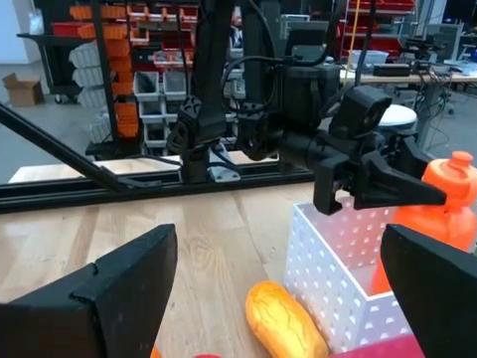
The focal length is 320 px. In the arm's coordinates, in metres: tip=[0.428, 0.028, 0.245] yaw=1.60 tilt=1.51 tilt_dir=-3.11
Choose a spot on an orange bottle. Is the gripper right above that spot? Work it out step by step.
Orange bottle: at (445, 222)
Where the gripper would land: below the image
Offset right in the image ≈ 0.172 m
Offset up in the image ≈ 0.162 m
Image right, in the arm's axes = (cos(yaw), sin(yaw)) = (cos(1.60), sin(1.60)) = (-0.029, 1.000)
Image up, in the arm's axes = (-sin(yaw), cos(yaw)) = (-1.000, -0.029)
Move = offset right * image right + offset up * image up = 0.172 * (-0.029, 1.000) + 0.162 * (-1.000, -0.029) = (-0.167, 0.167) m
Goal = tip + move = (0.428, 0.028) + (-0.167, 0.167) = (0.261, 0.195) m
Distance to move = sqrt((-0.167)^2 + 0.167^2) = 0.236 m
Lined up (within 0.02 m)? 0.236 >= 0.02, so no
